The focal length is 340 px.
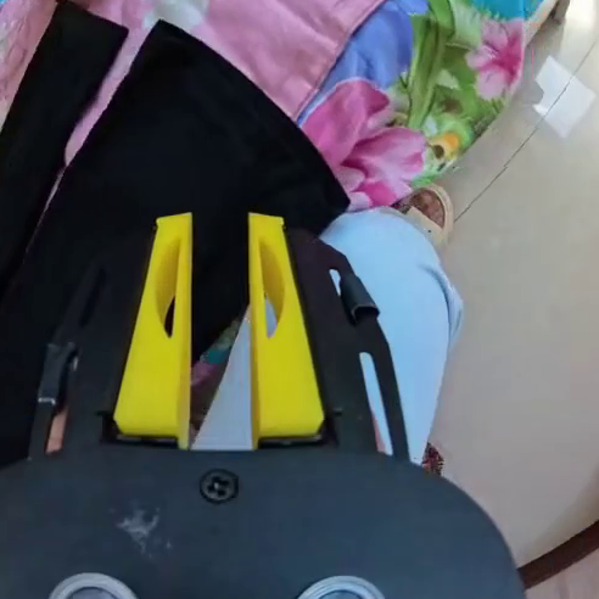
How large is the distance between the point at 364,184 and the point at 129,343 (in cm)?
26.5

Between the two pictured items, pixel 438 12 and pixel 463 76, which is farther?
pixel 463 76

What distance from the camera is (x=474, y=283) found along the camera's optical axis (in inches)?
31.28

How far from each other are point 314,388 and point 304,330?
1.5cm

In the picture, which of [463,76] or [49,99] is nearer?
[463,76]

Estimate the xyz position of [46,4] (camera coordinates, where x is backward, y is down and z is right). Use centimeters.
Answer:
(-32.9, -50.0, -42.1)

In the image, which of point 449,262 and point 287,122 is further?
point 449,262

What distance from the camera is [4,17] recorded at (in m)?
0.40

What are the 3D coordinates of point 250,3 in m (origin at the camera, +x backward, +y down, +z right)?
(-0.211, -0.240, -0.028)

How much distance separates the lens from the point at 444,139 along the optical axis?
27.8 centimetres

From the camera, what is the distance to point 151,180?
26.6 centimetres

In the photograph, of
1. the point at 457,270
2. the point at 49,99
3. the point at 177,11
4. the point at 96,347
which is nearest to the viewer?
the point at 96,347

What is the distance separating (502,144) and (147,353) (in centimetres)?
91.4

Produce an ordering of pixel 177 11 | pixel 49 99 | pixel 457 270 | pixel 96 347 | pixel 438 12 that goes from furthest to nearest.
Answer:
pixel 457 270, pixel 49 99, pixel 177 11, pixel 438 12, pixel 96 347

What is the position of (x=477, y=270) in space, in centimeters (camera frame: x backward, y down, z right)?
(-78.7, -4.8, 42.8)

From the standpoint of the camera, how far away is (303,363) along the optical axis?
78mm

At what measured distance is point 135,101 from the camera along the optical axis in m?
0.25

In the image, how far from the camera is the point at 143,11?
25.6 cm

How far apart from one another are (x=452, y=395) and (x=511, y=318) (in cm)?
23.0

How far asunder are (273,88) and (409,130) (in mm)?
129

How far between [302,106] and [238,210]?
0.314ft

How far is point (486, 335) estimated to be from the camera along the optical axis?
2.612 ft

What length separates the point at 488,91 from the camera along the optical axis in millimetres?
249
